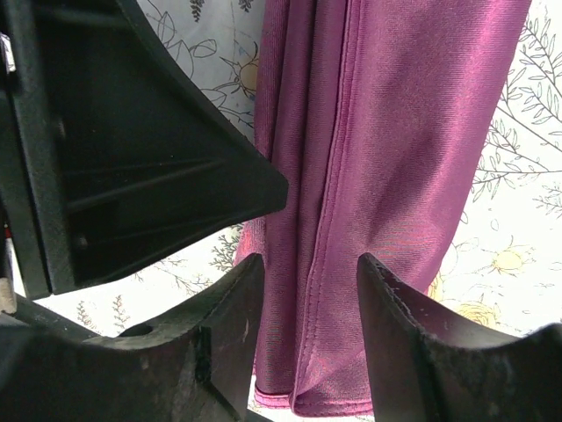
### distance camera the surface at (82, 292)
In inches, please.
7.6

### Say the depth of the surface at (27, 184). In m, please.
0.081

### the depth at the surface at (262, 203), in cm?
13.7

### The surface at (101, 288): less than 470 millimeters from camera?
yes

